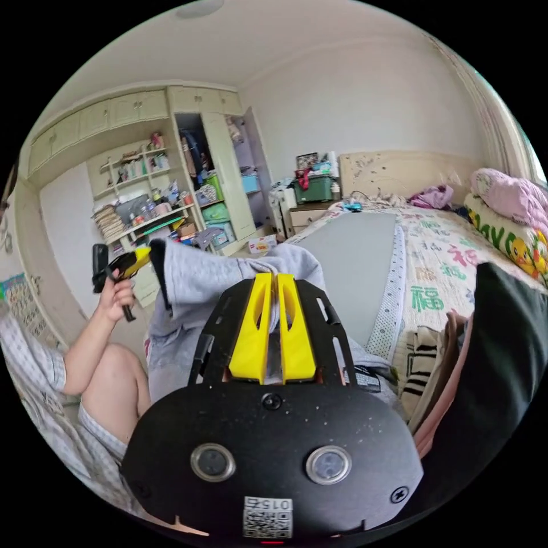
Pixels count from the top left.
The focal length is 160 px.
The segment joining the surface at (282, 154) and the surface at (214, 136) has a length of 136 centimetres.
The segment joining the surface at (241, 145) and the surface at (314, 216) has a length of 259 centimetres.
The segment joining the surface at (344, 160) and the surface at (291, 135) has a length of 113 centimetres.
